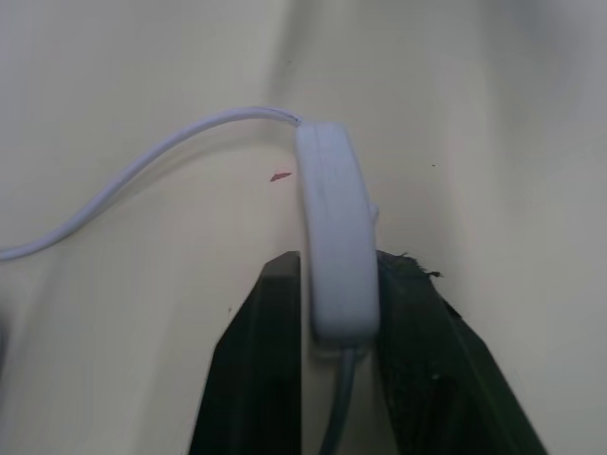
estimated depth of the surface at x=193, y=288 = 0.112 metres.
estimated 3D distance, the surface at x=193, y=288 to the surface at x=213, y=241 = 0.016 metres.
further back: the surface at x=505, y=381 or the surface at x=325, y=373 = The surface at x=325, y=373.
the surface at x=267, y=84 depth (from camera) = 0.147 metres.
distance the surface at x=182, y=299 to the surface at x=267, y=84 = 0.088 metres.
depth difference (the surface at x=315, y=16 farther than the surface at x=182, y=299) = 0.050 metres.
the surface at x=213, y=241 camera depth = 0.118 metres.
